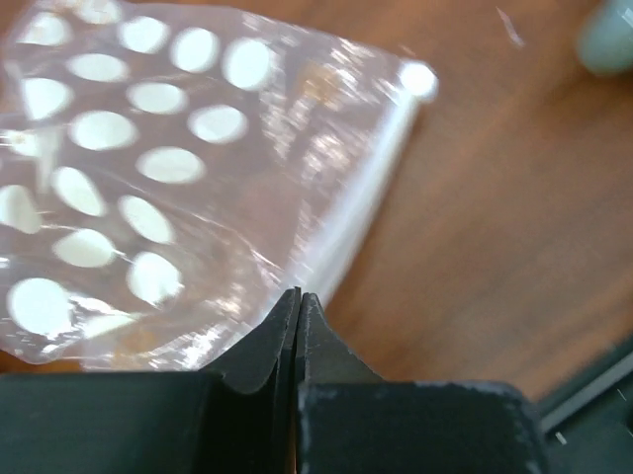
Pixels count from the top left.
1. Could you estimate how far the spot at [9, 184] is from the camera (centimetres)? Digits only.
21
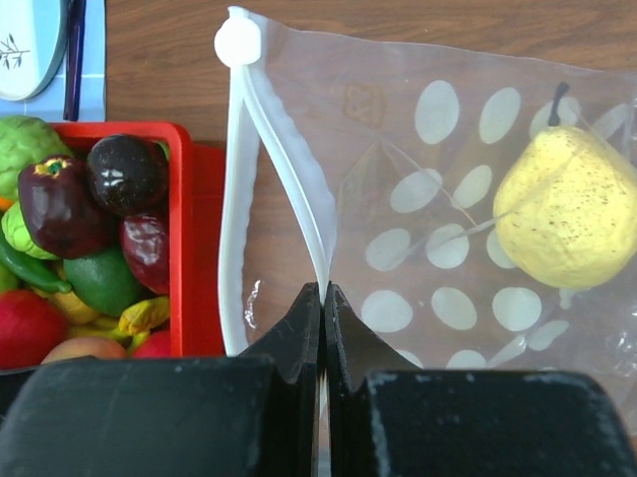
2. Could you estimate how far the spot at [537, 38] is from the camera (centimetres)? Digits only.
26
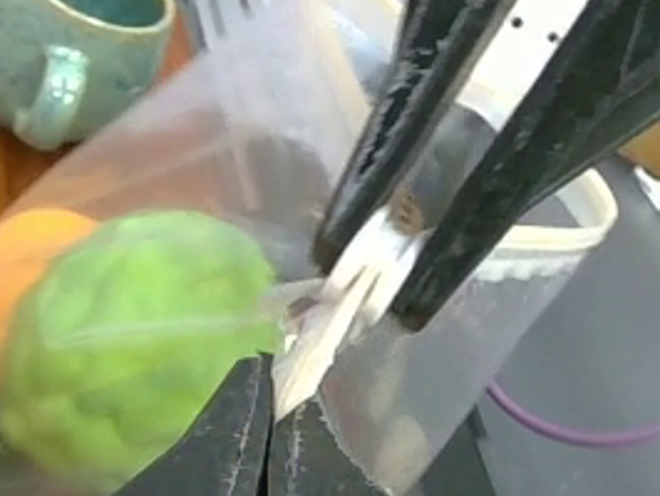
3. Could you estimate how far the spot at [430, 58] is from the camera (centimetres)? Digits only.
13
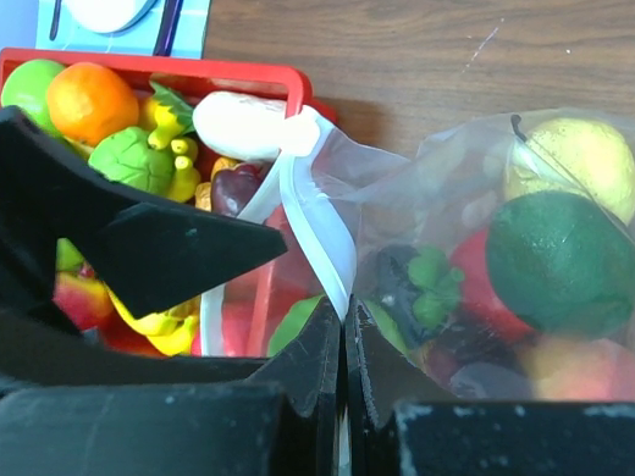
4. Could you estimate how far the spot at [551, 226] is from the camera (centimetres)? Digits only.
23
